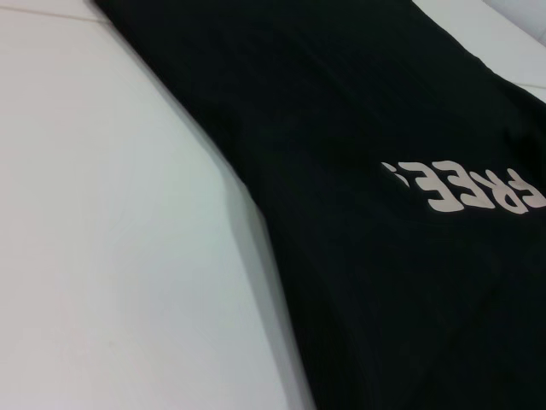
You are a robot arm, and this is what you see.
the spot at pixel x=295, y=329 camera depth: 24 cm
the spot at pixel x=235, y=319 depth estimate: 23 cm
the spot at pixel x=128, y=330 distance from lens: 21 cm
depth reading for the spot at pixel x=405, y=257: 30 cm
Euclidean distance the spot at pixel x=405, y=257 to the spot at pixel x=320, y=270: 7 cm
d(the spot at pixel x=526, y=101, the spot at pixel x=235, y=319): 53 cm
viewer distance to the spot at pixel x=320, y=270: 26 cm
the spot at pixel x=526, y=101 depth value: 62 cm
